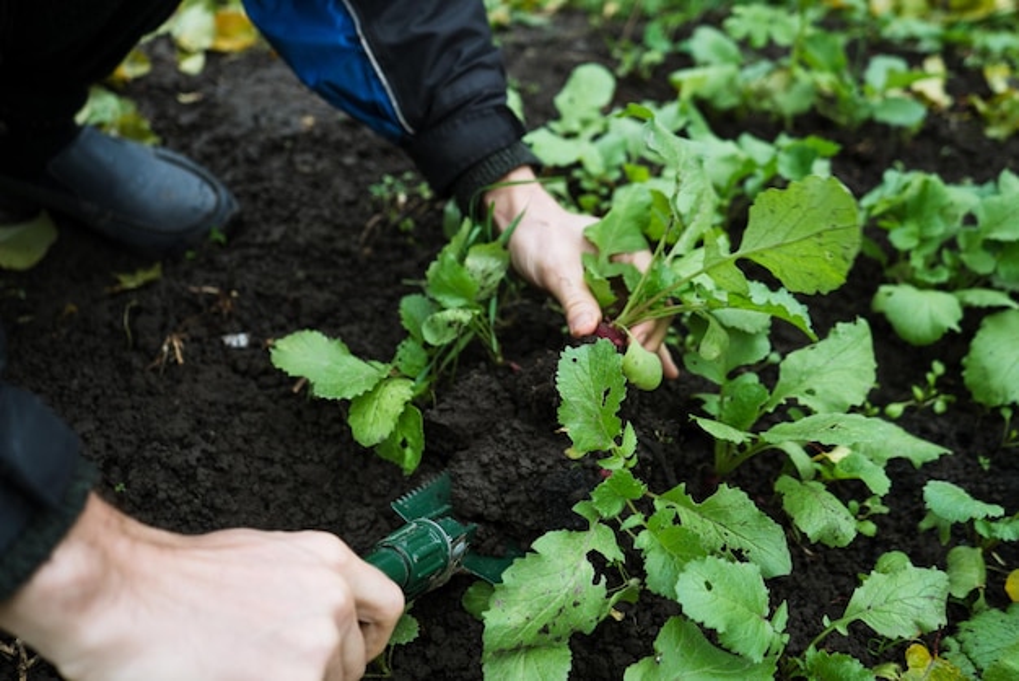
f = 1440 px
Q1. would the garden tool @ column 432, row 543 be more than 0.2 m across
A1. Nope.

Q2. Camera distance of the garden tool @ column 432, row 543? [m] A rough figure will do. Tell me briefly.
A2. Roughly 1.00 m from the viewpoint.

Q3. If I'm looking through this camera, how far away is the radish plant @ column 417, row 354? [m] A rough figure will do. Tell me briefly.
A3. 1.14 m, roughly.

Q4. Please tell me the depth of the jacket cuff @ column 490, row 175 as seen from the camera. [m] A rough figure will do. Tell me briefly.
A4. It's roughly 1.22 m from the lens.

